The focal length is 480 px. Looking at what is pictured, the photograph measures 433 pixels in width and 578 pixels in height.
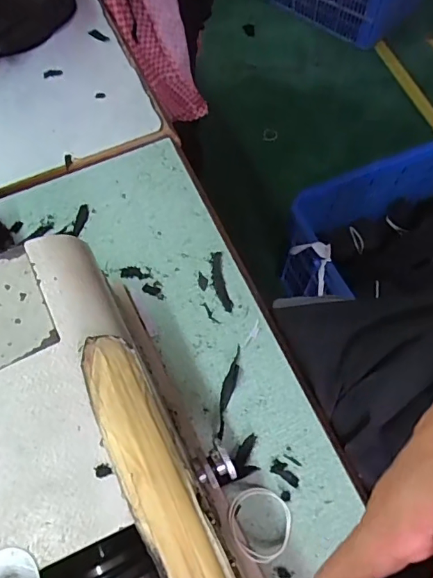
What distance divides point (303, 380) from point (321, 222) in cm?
90.7

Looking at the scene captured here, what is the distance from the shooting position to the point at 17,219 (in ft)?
1.780

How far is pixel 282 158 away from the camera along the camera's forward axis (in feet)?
5.100

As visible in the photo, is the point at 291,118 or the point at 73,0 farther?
the point at 291,118

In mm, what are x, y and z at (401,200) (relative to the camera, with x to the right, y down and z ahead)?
(496, -235, 1333)

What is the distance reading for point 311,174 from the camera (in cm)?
160.4

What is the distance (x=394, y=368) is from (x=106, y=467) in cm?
28.2

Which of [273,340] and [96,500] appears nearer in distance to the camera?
[96,500]

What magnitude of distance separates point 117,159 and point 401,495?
0.487 meters

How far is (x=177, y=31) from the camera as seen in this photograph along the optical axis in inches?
29.45

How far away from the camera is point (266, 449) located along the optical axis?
432 mm

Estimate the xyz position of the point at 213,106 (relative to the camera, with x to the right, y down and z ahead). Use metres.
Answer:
(-0.012, -0.571, 1.542)

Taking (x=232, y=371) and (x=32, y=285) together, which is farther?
(x=232, y=371)

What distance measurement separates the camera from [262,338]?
48.2cm

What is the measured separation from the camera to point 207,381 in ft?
1.518

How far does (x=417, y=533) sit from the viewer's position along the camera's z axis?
0.204 metres

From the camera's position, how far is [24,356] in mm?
322

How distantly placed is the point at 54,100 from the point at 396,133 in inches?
52.63

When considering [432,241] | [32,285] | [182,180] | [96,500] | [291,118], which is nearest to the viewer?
[96,500]

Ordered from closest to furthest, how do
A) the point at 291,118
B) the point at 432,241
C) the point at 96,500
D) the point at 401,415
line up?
the point at 96,500 < the point at 401,415 < the point at 432,241 < the point at 291,118

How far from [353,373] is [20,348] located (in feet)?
1.028

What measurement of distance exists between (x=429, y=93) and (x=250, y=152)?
26.37 inches

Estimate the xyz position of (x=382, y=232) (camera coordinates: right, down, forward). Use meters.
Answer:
(0.437, -0.146, 1.307)
